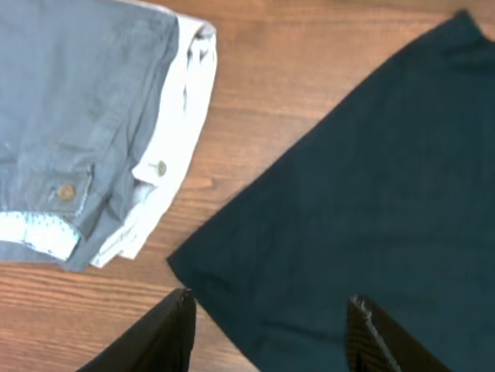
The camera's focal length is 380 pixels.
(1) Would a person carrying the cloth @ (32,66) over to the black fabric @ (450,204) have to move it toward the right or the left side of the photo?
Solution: Right.
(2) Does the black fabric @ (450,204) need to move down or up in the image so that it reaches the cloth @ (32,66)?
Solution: Up.
